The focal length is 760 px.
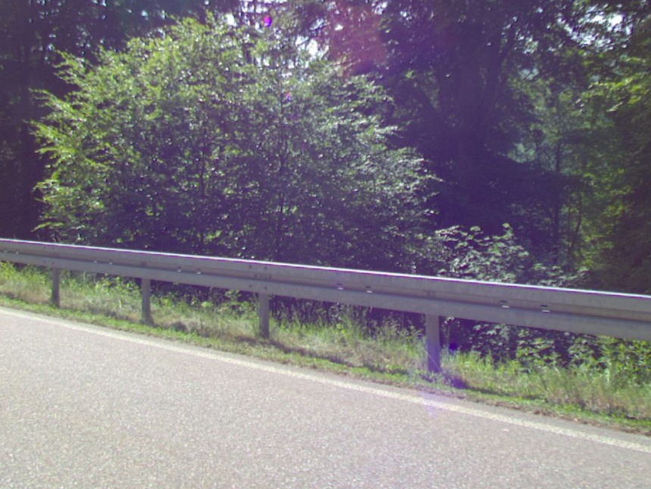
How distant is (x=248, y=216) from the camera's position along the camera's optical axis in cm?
1609

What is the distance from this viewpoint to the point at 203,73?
1664cm

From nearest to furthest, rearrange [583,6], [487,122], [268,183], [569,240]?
[569,240], [268,183], [487,122], [583,6]

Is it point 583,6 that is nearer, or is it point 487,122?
point 487,122

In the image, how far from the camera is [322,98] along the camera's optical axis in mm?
15094

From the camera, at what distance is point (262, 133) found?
18149 mm

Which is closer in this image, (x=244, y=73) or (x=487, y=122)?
(x=244, y=73)

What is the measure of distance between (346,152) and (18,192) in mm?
31128

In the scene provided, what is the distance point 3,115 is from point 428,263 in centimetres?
3273

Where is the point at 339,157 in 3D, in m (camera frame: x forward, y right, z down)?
(16.46, 0.30, -1.87)

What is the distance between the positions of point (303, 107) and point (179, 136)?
2.63 meters

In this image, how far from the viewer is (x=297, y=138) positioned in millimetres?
15301

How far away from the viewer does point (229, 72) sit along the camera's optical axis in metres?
15.7

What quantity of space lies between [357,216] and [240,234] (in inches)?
101

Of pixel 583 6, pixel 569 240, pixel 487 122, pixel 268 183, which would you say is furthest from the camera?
pixel 583 6

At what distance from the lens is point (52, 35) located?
136ft

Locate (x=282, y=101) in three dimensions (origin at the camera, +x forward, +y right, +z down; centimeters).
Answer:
(1571, -91, -292)

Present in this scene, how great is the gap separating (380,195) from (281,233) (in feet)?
9.02

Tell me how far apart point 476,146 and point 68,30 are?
28.2 meters

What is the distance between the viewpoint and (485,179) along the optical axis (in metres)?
25.7

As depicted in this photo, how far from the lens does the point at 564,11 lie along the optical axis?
2063 centimetres

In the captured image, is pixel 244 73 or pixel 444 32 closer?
pixel 244 73

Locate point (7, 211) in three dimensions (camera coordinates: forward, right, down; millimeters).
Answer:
(40579, -17195, -1730)
